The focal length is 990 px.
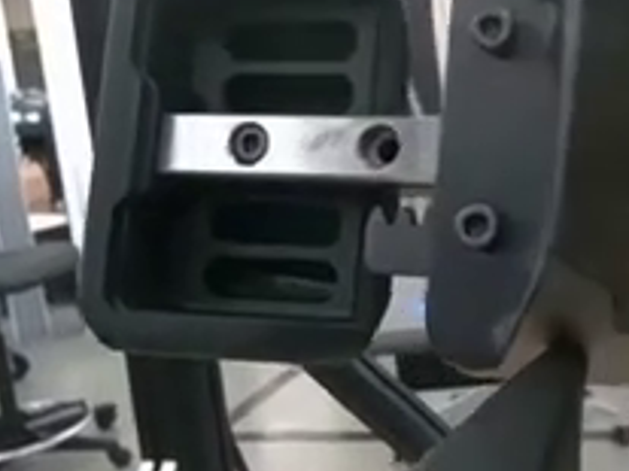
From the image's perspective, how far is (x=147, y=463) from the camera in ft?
1.741

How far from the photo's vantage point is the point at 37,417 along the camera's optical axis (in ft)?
11.746

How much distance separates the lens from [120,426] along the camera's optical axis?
363.4 cm

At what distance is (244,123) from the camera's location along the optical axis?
0.155m

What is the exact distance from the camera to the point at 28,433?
3.491 m

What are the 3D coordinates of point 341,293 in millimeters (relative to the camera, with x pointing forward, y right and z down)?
(153, 5, 9)

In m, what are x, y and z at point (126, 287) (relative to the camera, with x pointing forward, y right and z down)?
(0.160, -0.027, 0.008)

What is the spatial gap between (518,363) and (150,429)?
430mm

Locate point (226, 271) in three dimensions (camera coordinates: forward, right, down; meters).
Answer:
(0.160, -0.012, 0.005)

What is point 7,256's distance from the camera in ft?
11.660

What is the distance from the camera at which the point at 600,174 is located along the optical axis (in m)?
0.096

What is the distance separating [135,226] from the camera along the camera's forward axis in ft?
0.529

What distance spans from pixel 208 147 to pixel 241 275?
2.0 centimetres

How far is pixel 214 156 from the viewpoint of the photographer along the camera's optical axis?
15.6cm
